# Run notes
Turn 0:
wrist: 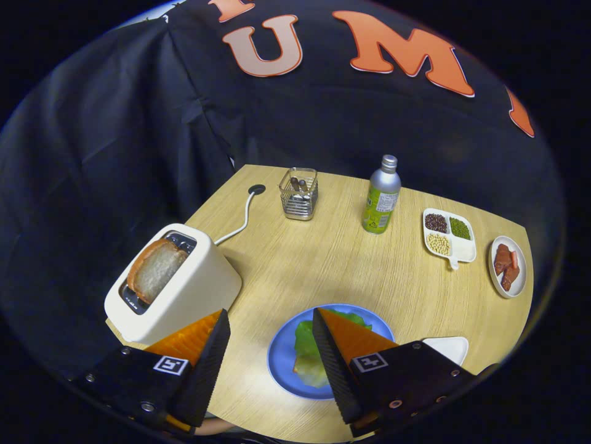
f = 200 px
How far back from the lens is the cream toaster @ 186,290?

20.4 cm

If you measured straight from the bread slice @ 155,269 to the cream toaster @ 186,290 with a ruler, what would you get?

4.8 cm

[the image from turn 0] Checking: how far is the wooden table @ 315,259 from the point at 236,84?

81.1 cm

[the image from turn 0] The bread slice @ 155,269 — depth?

19.3 cm

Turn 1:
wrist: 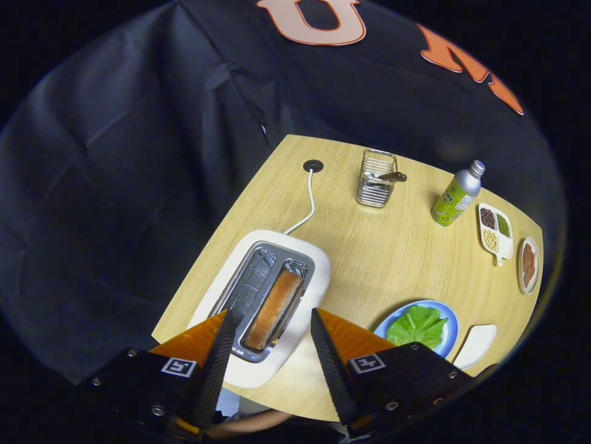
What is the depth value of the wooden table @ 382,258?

37.6 cm

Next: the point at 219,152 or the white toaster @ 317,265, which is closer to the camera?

the white toaster @ 317,265

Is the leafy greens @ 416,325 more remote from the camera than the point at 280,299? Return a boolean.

true

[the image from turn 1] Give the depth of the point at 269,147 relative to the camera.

91.5 cm

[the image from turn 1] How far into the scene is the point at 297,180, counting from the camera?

51.8 cm

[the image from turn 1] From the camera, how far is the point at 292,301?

17.0 cm

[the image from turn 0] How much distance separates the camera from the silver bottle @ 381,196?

36.1 cm

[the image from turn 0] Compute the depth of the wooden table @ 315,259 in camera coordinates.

41.4 cm

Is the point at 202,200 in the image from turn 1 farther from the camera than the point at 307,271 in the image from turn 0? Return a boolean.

true

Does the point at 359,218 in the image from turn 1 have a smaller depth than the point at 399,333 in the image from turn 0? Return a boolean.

false

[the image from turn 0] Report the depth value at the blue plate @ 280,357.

24.9 cm

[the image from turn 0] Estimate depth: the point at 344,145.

64.6 cm

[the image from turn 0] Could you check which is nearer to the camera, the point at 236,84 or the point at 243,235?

the point at 243,235

